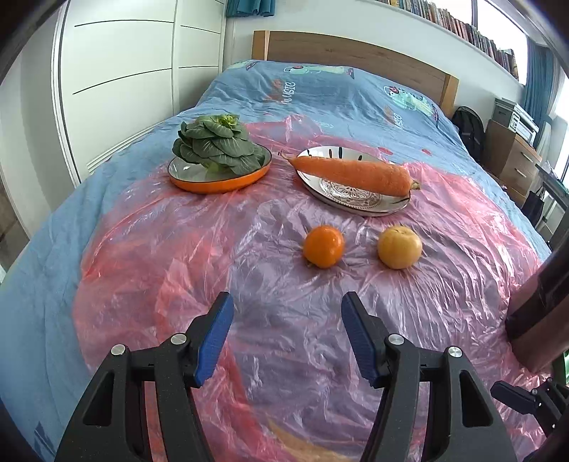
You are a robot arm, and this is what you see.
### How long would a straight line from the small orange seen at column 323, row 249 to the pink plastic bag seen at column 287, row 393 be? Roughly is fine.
13 cm

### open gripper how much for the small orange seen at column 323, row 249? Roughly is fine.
4 cm

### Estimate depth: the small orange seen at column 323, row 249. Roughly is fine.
20 cm

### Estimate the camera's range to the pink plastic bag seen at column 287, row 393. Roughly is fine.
12 cm

